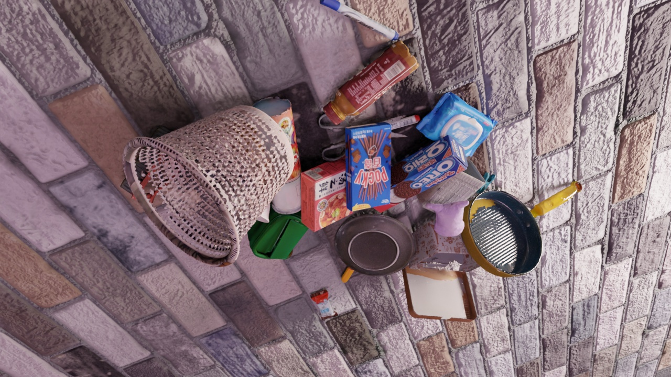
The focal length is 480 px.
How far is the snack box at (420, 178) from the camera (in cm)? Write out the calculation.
Edge pixels: (374, 207), (466, 160)
Real size parallel to the image plane ~ 20.3 cm
Size in pixels = sqrt((466 - 374)**2 + (207 - 160)**2) = 103 px
Distance = focal length * real size / size in pixels = 480 * 20.3 / 103 = 94.6 cm
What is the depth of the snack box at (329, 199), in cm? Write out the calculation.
Edge pixels: (325, 162), (325, 226)
Real size parallel to the image plane ~ 12.5 cm
Size in pixels = 226 - 162 = 64 px
Distance = focal length * real size / size in pixels = 480 * 12.5 / 64 = 93.8 cm
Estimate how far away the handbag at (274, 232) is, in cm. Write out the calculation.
Edge pixels: (300, 211), (267, 258)
Real size parallel to the image plane ~ 11.7 cm
Size in pixels = sqrt((300 - 267)**2 + (258 - 211)**2) = 57 px
Distance = focal length * real size / size in pixels = 480 * 11.7 / 57 = 98.5 cm
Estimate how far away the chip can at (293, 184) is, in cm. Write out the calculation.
Edge pixels: (270, 97), (292, 213)
Real size parallel to the image plane ~ 21.4 cm
Size in pixels = sqrt((292 - 270)**2 + (213 - 97)**2) = 118 px
Distance = focal length * real size / size in pixels = 480 * 21.4 / 118 = 87.1 cm
